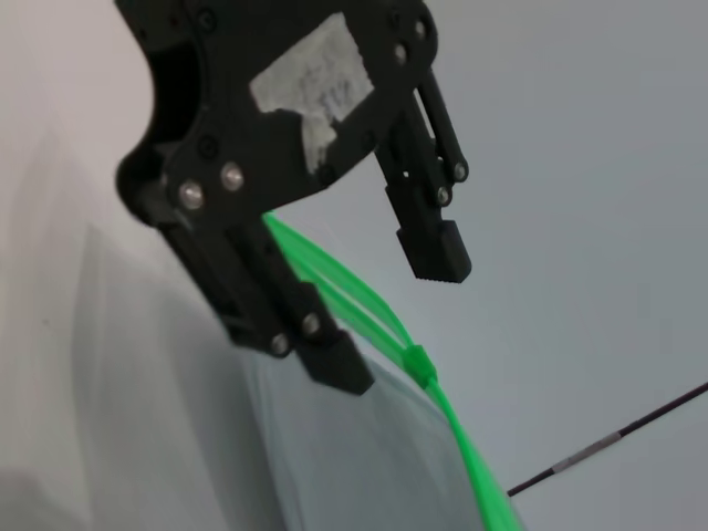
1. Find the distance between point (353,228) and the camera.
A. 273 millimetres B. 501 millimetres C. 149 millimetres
B
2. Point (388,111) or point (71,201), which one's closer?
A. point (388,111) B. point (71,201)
A
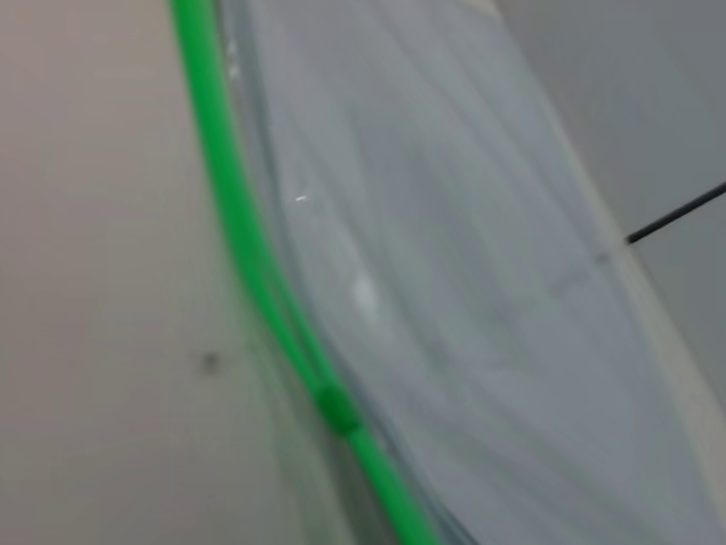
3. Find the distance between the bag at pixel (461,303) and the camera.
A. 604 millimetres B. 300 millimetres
B
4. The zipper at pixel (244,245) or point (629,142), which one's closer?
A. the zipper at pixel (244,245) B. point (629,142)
A
